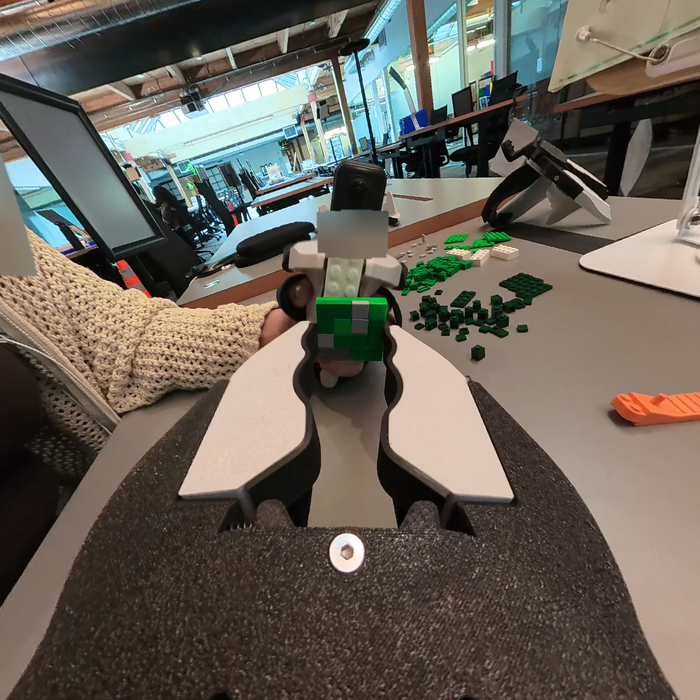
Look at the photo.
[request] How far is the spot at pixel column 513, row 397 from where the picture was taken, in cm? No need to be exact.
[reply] approx. 21 centimeters
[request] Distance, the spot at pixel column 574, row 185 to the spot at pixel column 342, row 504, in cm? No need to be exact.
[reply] approx. 48 centimeters
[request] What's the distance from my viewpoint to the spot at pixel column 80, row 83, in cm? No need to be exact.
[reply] approx. 359 centimeters
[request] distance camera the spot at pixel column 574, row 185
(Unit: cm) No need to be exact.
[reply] approx. 39 centimeters
